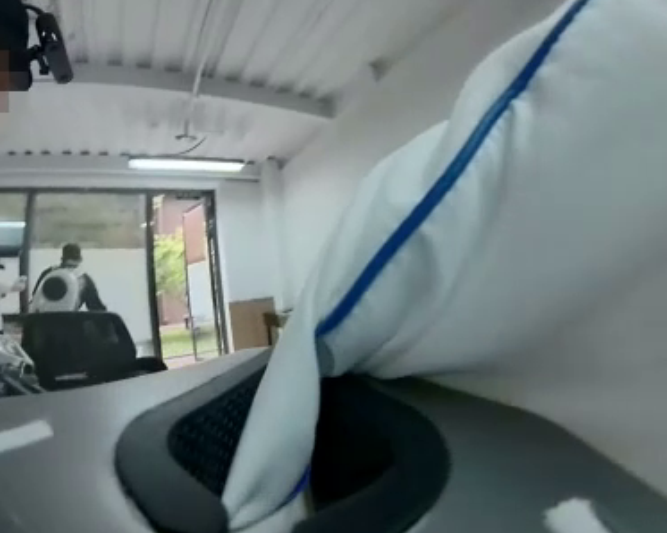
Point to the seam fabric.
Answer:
[263,465]

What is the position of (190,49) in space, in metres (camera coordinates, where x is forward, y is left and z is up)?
(1.363, 0.985, 1.527)

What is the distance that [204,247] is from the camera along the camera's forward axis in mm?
3416

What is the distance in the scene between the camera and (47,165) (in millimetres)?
1897

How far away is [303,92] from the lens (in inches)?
85.40

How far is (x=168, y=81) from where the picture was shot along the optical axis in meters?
1.507

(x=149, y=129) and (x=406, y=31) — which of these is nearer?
(x=406, y=31)

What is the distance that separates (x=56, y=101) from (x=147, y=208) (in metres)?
1.762

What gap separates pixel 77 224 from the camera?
7.922ft

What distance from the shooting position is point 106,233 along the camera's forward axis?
263.6 cm

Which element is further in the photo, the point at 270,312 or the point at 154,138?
the point at 270,312

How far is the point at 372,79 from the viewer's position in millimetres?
1935

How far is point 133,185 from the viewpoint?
2731 mm

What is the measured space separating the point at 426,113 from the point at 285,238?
2.309 m

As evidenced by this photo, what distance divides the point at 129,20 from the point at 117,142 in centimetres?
165.4

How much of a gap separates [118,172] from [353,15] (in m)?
3.109

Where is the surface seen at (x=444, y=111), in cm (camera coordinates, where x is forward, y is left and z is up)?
(155.6, -75.8, 98.6)

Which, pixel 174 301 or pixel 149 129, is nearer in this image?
pixel 149 129
